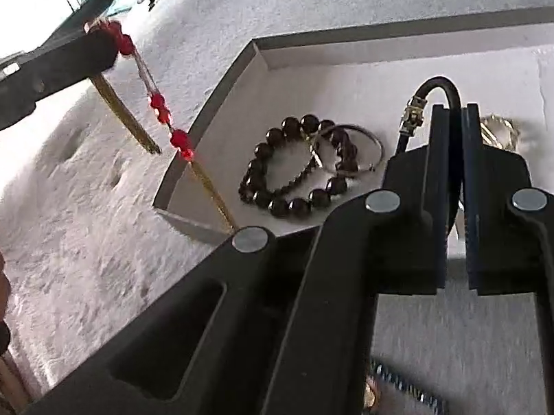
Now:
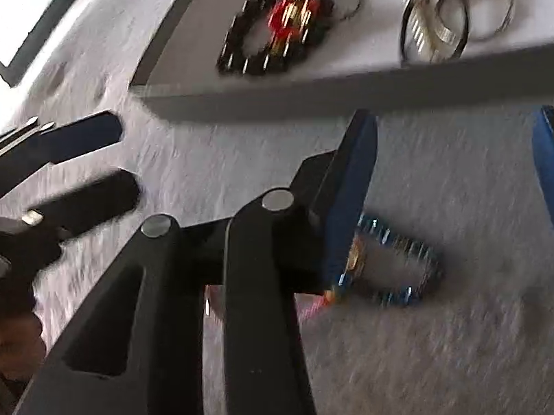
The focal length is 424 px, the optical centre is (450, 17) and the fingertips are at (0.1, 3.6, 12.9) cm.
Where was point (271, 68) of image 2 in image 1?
[295, 211]
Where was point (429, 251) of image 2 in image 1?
[437, 401]
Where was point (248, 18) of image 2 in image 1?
[272, 145]
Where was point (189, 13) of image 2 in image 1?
[213, 126]
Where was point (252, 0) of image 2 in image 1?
[275, 130]
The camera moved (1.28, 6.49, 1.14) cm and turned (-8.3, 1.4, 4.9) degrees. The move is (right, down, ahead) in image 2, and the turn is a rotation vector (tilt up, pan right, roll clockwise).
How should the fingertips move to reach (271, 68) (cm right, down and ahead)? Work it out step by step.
Same point in image 1: (295, 211)
Lens distortion: too large to triangulate
Depth by eye ≈ 23.6 cm
Right of the camera ≈ -10.7 cm
Down from the camera ≈ 3.1 cm
Offset = (right, down, depth) - fingertips = (-10.7, 3.1, 23.6) - (0.1, 3.6, 12.9) = (-10.8, -0.5, 10.7) cm
If I closed now, would that point be between the fingertips? no
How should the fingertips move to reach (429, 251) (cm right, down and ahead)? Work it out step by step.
Same point in image 1: (437, 401)
Lens distortion: too large to triangulate
Depth by eye ≈ 14.8 cm
Right of the camera ≈ -0.8 cm
Down from the camera ≈ 9.2 cm
Offset = (right, down, depth) - fingertips = (-0.8, 9.2, 14.8) - (0.1, 3.6, 12.9) = (-0.9, 5.6, 1.9) cm
If I closed now, would that point be between the fingertips? no
